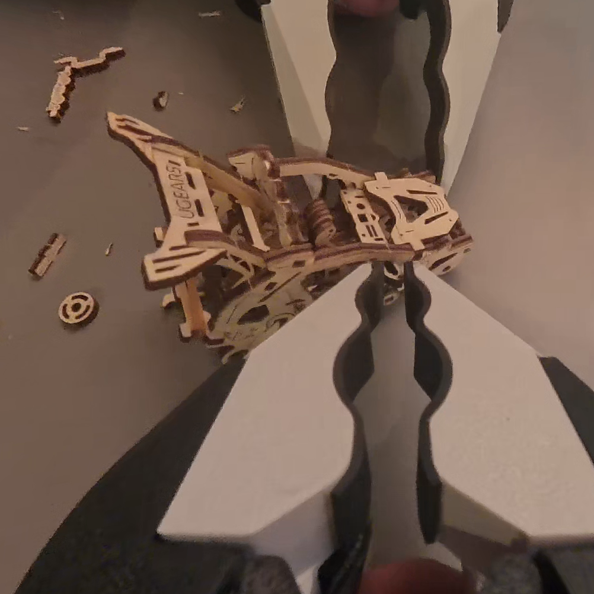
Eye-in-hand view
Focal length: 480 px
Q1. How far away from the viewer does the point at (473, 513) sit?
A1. Roughly 63 millimeters.

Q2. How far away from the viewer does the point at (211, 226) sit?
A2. Roughly 129 millimeters.

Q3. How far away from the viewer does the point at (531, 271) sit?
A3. Roughly 170 millimeters.

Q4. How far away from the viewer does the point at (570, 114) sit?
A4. Roughly 198 millimeters.

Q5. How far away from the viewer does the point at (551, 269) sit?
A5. Roughly 169 millimeters.

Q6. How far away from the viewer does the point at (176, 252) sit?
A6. Roughly 121 millimeters.

